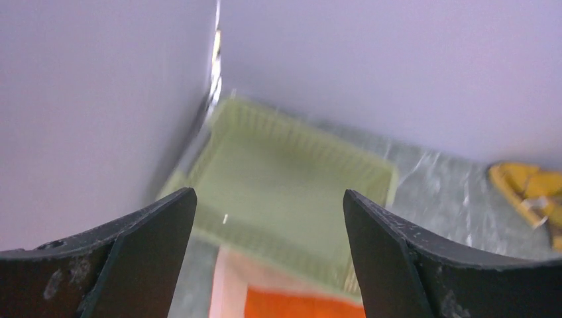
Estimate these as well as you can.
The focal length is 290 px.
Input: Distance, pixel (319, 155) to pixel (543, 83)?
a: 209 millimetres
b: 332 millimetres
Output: b
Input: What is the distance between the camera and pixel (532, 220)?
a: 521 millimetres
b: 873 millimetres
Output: a
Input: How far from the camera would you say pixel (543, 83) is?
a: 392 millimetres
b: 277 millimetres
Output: a
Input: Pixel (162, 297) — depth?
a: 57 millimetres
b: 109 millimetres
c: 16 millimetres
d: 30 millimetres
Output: b
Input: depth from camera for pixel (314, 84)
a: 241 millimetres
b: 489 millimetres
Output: b
